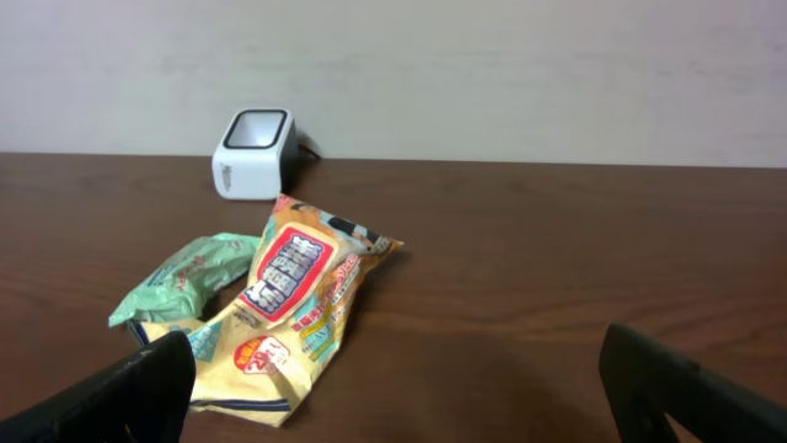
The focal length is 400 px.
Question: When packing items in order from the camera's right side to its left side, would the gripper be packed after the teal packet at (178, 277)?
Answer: No

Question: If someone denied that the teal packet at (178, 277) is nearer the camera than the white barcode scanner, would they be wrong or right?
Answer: Wrong

